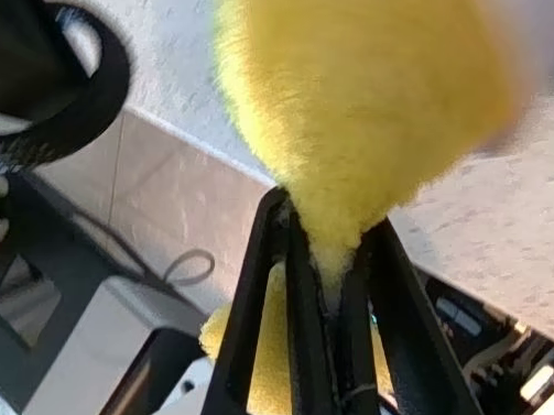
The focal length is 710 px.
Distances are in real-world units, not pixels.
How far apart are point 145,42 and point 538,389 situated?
2.909 feet

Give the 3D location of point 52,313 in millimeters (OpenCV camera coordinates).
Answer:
(-163, 77, 509)

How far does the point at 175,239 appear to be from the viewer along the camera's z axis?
65.60 inches

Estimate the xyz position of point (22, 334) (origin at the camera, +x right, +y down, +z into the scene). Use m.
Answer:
(-0.190, 0.095, 0.523)

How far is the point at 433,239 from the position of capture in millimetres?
329

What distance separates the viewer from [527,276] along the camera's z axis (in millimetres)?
310

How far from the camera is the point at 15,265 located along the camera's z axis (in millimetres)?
528

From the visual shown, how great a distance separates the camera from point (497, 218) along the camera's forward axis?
31.0cm

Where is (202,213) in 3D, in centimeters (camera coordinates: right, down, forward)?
(-17.1, 1.4, 161.6)

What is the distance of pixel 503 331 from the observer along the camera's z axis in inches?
40.09

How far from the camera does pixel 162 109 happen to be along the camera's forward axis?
39.6cm

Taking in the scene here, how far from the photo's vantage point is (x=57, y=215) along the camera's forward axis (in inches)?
20.26

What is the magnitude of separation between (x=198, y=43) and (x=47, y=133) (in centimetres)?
23.7

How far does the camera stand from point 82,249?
502mm
